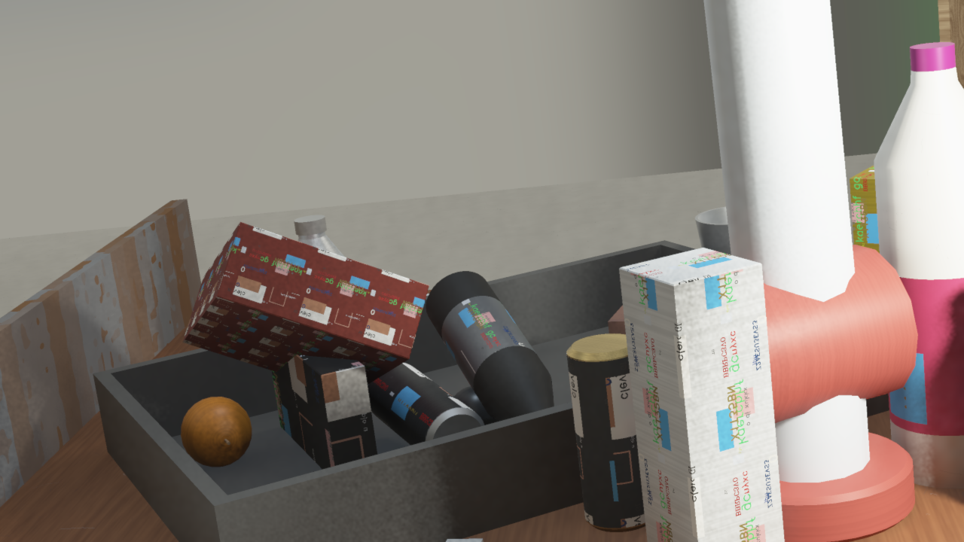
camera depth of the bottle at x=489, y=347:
1.293 m.
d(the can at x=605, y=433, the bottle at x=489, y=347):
0.209 m.
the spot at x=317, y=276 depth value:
1.226 m.
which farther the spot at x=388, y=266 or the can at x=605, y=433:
The spot at x=388, y=266.
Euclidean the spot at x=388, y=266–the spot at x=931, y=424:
3.809 m.
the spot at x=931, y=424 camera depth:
1.126 m.
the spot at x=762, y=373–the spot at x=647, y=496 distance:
0.120 m.
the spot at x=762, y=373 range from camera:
1.006 m.
